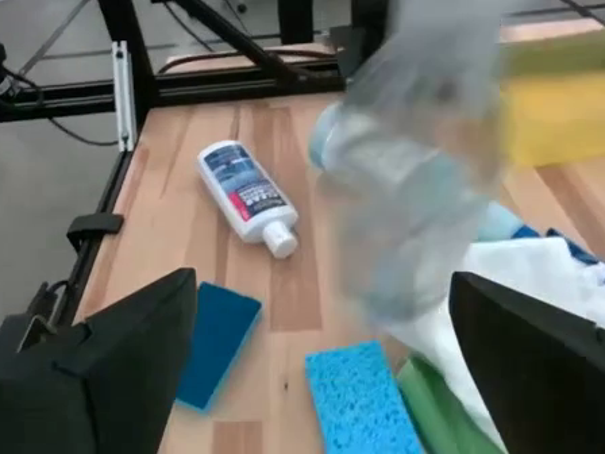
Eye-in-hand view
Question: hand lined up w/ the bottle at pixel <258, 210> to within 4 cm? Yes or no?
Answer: no

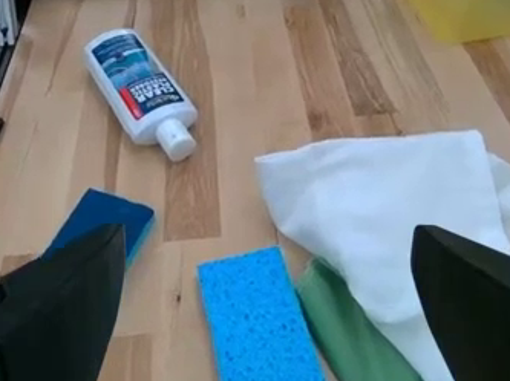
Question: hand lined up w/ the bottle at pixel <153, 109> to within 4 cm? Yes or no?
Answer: no

